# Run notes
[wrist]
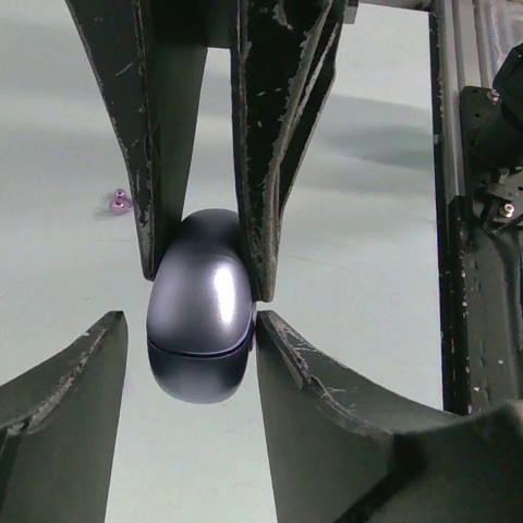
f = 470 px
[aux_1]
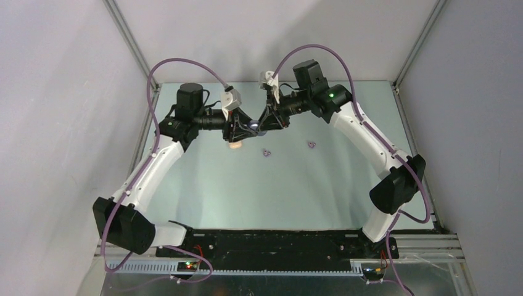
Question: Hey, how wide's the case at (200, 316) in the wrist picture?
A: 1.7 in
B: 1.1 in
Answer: B: 1.1 in

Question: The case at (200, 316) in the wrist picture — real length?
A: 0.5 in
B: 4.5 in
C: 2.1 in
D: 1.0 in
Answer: C: 2.1 in

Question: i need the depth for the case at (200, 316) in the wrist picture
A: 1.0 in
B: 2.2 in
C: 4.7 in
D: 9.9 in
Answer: C: 4.7 in

